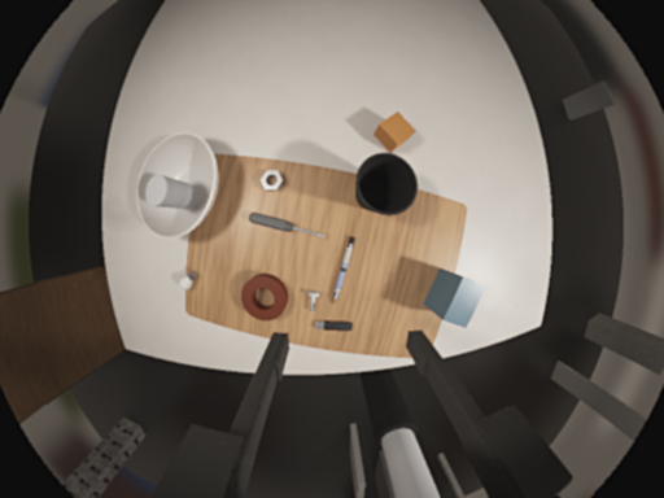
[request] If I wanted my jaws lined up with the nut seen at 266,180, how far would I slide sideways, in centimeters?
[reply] It comes to 9.5 centimeters left.
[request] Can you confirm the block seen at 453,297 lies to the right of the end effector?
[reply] Yes
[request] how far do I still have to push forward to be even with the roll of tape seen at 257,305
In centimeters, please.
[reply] The roll of tape seen at 257,305 is 17.7 centimeters ahead.
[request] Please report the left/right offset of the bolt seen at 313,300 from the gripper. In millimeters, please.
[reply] Maybe 32 millimeters left.
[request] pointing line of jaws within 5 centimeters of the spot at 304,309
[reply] No
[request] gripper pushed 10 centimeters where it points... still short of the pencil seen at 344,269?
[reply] Yes
